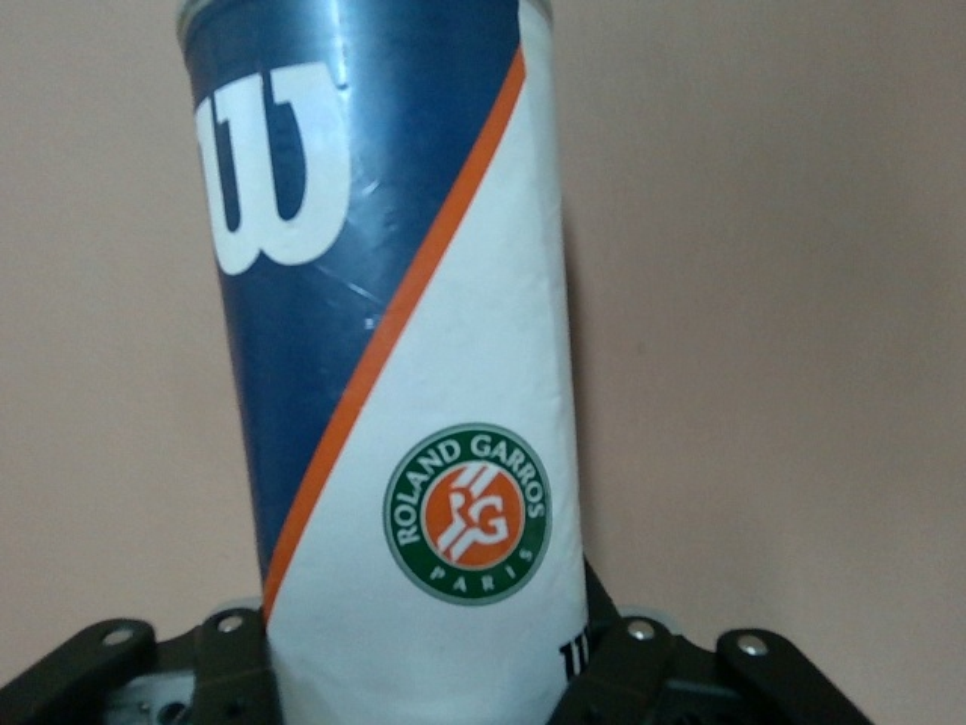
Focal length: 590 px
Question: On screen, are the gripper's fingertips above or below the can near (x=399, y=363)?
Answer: below

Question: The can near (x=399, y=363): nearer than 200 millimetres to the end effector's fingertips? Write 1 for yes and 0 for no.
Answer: 1

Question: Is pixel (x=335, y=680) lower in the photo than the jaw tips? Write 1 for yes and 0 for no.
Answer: 1

